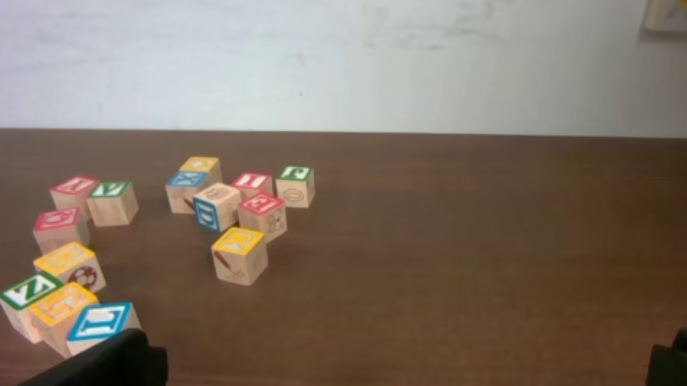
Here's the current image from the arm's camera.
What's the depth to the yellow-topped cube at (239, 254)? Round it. ~36 cm
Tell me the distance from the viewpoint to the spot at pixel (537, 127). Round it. ~60 cm
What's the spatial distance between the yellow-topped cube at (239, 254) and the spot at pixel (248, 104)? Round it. ~31 cm
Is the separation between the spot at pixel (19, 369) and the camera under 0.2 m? No
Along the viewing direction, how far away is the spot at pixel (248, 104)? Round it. ~62 cm
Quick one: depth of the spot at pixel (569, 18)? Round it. ~53 cm
